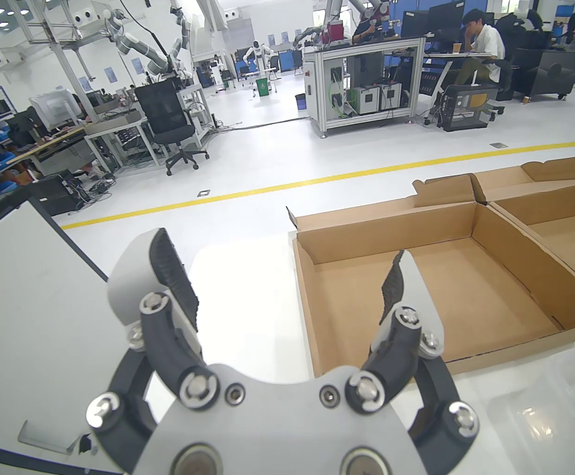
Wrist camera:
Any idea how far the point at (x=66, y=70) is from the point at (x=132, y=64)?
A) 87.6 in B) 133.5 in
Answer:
A
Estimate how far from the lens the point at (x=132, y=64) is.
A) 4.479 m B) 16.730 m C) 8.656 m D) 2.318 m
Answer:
A
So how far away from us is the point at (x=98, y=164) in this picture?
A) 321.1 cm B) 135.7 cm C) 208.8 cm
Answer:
A
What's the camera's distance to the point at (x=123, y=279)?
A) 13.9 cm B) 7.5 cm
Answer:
B
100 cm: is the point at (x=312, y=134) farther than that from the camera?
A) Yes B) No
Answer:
A
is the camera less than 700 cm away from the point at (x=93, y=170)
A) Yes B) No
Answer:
A
